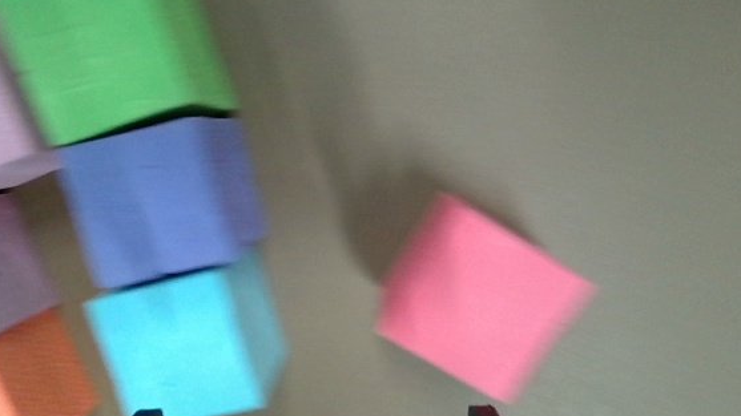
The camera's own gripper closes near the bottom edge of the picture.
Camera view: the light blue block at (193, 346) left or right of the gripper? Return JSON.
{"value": "left"}
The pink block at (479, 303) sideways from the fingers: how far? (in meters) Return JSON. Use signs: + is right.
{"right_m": 0.061}
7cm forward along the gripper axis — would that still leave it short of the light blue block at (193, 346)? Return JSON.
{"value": false}
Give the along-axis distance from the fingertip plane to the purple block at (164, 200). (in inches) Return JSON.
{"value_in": 1.8}
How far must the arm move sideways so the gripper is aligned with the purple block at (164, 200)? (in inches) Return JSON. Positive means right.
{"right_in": -2.4}
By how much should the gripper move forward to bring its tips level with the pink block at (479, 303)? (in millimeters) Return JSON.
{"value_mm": 40}
